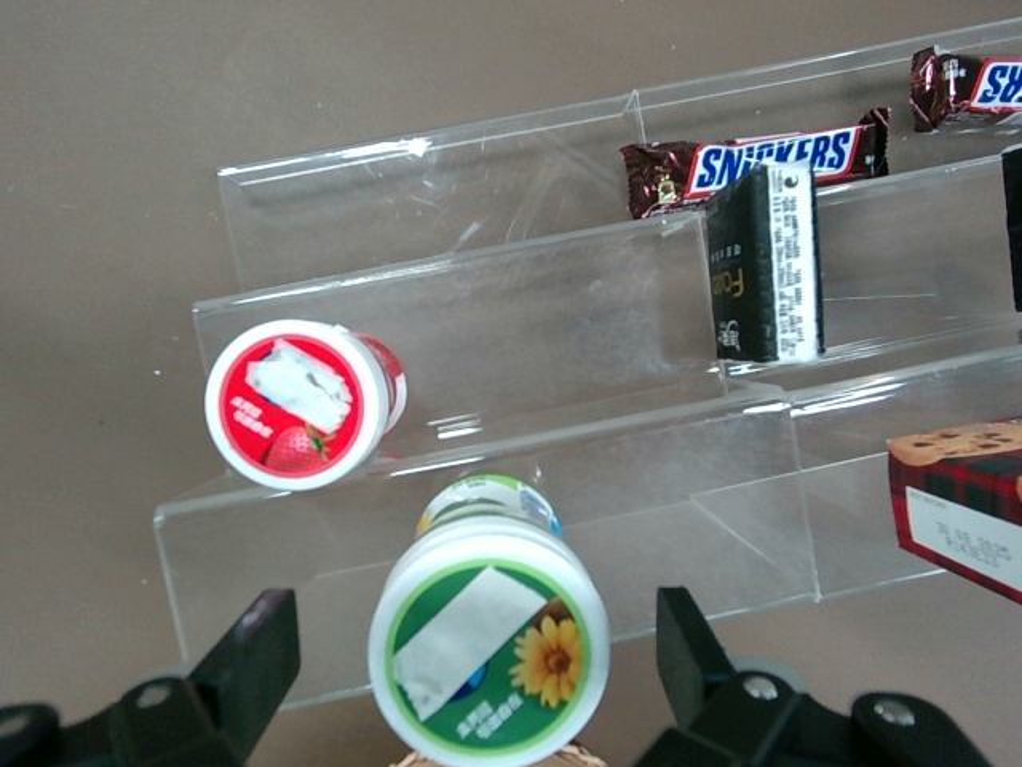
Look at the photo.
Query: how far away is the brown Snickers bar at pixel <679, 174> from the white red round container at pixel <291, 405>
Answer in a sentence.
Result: As the crow flies, the white red round container at pixel <291, 405> to the brown Snickers bar at pixel <679, 174> is 9.3 inches.
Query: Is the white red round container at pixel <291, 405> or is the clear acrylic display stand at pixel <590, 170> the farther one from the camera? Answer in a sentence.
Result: Between the white red round container at pixel <291, 405> and the clear acrylic display stand at pixel <590, 170>, the more distant from the lens is the clear acrylic display stand.
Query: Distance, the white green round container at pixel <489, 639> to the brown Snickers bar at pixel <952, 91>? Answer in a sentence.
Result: The estimated distance from the brown Snickers bar at pixel <952, 91> to the white green round container at pixel <489, 639> is 14.7 inches.
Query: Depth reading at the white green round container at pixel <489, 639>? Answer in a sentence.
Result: The z-distance from the camera to the white green round container at pixel <489, 639> is 5.3 inches.
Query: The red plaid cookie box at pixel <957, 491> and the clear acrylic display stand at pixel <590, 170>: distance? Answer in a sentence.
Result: A straight line from the red plaid cookie box at pixel <957, 491> to the clear acrylic display stand at pixel <590, 170> would be 10.0 inches long.
